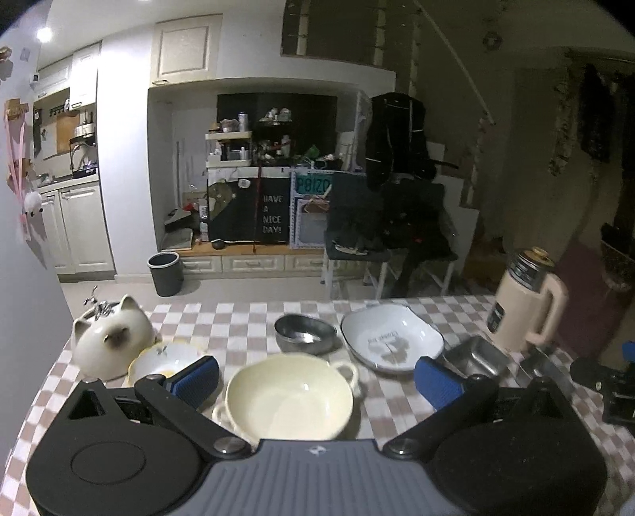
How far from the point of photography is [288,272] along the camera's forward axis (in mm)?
2293

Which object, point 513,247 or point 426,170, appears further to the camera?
point 513,247

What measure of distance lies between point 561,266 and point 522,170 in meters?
1.04

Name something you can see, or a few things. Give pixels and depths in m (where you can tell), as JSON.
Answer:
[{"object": "round steel bowl", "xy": [305, 333]}, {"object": "cream two-handled bowl", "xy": [288, 396], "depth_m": 0.463}, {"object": "cat-shaped ceramic pot", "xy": [111, 341], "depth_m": 0.417}, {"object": "square steel dish", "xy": [474, 357], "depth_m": 0.558}, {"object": "small flowered bowl", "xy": [162, 359], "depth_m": 0.476}, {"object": "white squarish plate", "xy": [391, 339], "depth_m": 0.604}]

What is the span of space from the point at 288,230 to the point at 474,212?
5.201ft

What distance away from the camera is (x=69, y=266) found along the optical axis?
1.95 m

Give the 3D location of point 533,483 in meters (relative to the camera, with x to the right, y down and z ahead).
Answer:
(0.044, 0.039, 0.037)

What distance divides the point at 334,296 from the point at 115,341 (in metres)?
1.80

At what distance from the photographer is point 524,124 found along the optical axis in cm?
204.6

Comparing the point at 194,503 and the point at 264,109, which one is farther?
the point at 264,109

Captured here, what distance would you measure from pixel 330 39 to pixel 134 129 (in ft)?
4.79

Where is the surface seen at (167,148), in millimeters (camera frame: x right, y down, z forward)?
(-1184, -1126, 1952)

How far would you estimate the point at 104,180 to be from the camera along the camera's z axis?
1657 mm

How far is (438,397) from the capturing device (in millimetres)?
112

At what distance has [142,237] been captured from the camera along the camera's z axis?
1947mm

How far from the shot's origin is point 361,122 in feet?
5.80

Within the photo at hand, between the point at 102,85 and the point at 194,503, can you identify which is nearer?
the point at 194,503

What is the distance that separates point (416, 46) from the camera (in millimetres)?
1486
